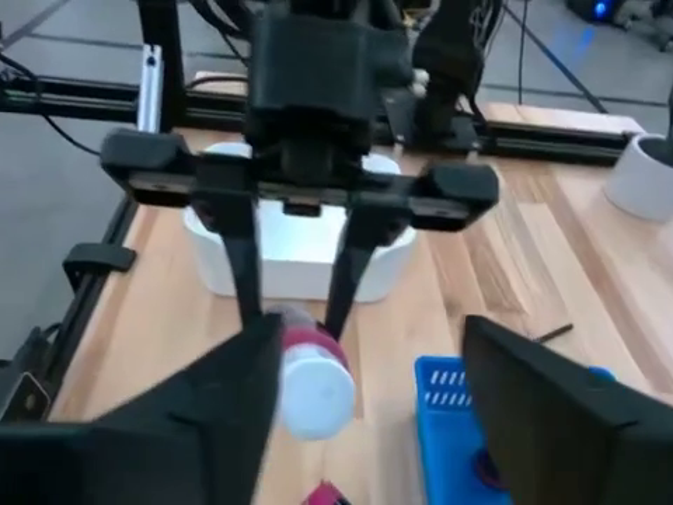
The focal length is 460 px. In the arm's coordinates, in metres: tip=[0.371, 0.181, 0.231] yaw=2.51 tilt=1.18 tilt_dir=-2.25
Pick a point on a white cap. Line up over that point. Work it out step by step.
White cap: at (317, 380)
Where the gripper would land: (349, 428)
Offset right in the picture ~ -0.011 m
Offset up in the picture ~ 0.010 m
Picture right, in the arm's axes = (cos(yaw), sin(yaw)) = (cos(2.51), sin(2.51)) = (-0.807, 0.590)
Picture up, in the arm's axes = (-sin(yaw), cos(yaw)) = (-0.590, -0.807)
Move = offset right * picture right + offset up * picture up = -0.011 * (-0.807, 0.590) + 0.010 * (-0.590, -0.807) = (0.003, -0.015) m
New position = tip + move = (0.371, 0.181) + (0.003, -0.015) = (0.374, 0.166) m
Length of the move = sqrt(0.003**2 + (-0.015)**2) = 0.015 m
Lined up to begin with (within 0.02 m)? 0.015 < 0.02, so yes
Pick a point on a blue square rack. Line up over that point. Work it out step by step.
Blue square rack: at (450, 434)
Where the gripper would land: (349, 428)
Offset right in the picture ~ 0.107 m
Offset up in the picture ~ 0.097 m
Picture right, in the arm's axes = (cos(yaw), sin(yaw)) = (cos(2.51), sin(2.51)) = (-0.807, 0.590)
Picture up, in the arm's axes = (-sin(yaw), cos(yaw)) = (-0.590, -0.807)
Move = offset right * picture right + offset up * picture up = 0.107 * (-0.807, 0.590) + 0.097 * (-0.590, -0.807) = (-0.144, -0.015) m
New position = tip + move = (0.371, 0.181) + (-0.144, -0.015) = (0.227, 0.166) m
Length of the move = sqrt((-0.144)**2 + (-0.015)**2) = 0.145 m
Lined up to begin with (within 0.02 m)? 0.145 >= 0.02, so no
